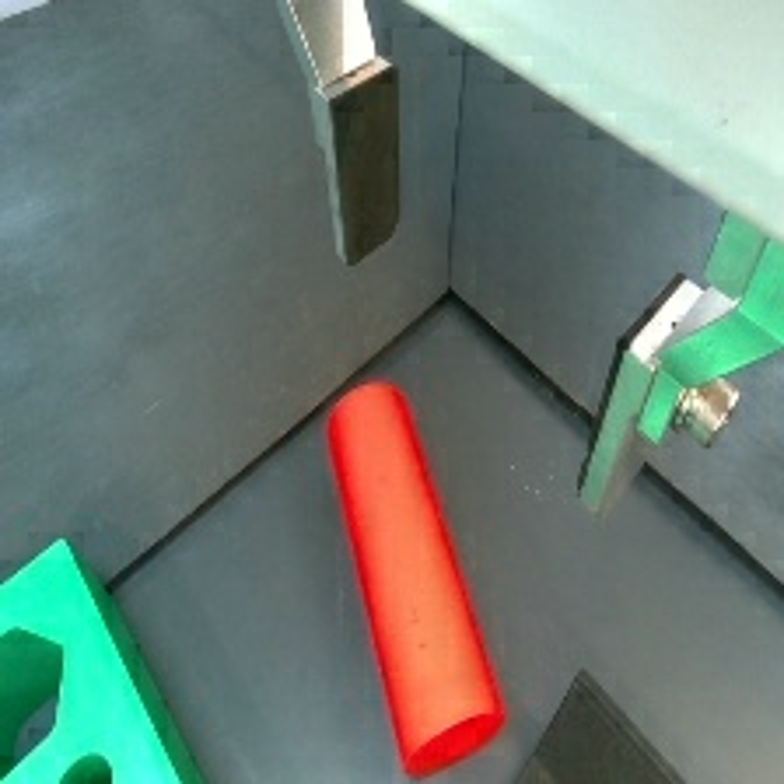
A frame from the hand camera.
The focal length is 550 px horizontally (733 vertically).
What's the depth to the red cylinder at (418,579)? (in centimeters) Its depth is about 25.9cm.
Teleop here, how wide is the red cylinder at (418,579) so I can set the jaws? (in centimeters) Close to 4.7cm.
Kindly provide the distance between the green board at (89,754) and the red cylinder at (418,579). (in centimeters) Roughly 14.6cm in a straight line.
